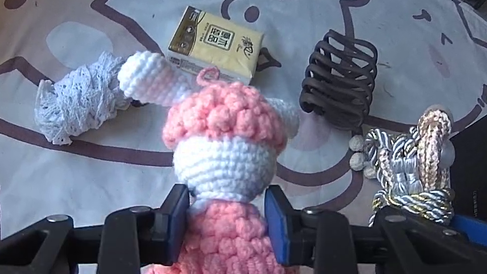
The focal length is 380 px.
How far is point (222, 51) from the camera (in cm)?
30.6
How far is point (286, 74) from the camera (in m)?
0.345
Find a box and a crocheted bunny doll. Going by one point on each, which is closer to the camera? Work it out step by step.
Box: at (204, 40), depth ≈ 30.7 cm
Crocheted bunny doll: at (224, 133), depth ≈ 15.2 cm
Depths: 15.2 < 30.7
Closer to the camera: crocheted bunny doll
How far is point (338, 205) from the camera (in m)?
0.296
